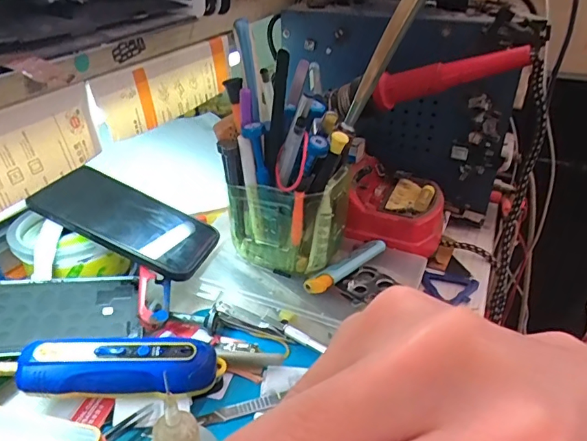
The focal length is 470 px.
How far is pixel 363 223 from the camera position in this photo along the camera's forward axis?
16.60 inches

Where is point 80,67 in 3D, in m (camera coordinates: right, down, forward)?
(-0.125, -0.090, 0.277)

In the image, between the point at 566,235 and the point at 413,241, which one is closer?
the point at 413,241

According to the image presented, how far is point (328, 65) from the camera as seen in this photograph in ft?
1.484

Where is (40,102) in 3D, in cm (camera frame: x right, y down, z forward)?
(-13.7, -6.4, 25.6)

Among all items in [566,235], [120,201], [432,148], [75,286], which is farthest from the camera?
[566,235]

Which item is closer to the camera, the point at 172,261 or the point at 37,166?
the point at 37,166

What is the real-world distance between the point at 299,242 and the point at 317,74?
0.533 ft

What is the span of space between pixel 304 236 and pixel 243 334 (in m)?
0.089

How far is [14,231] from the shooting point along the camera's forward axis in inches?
15.21

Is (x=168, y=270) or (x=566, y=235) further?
(x=566, y=235)

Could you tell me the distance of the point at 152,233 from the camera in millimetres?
389

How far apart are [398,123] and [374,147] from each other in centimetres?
3.3

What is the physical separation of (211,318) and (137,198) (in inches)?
5.36

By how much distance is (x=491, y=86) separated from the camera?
40.3cm

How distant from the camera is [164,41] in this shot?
335 millimetres

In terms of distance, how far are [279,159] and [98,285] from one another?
170 millimetres

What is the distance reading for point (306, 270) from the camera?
0.377 m

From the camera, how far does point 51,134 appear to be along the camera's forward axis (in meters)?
0.263

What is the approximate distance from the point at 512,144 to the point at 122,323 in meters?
0.559

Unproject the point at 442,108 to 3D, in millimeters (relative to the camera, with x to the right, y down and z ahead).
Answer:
(139, -104, 440)

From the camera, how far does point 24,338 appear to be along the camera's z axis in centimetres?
30.9

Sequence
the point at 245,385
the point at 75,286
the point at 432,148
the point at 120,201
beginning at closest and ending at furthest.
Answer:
the point at 245,385
the point at 75,286
the point at 120,201
the point at 432,148
